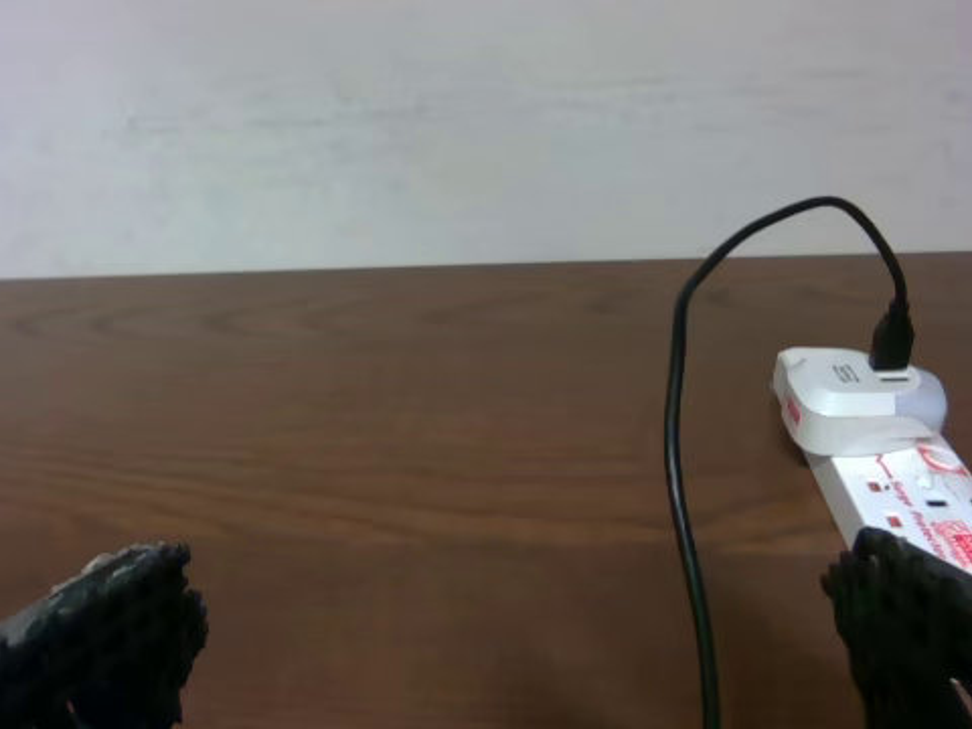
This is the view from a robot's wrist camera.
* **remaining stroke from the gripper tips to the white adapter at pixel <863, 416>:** 8 inches
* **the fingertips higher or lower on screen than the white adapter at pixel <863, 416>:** lower
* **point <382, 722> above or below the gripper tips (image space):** below
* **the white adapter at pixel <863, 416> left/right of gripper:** right
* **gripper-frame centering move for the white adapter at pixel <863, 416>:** right by 7 inches; down by 3 inches
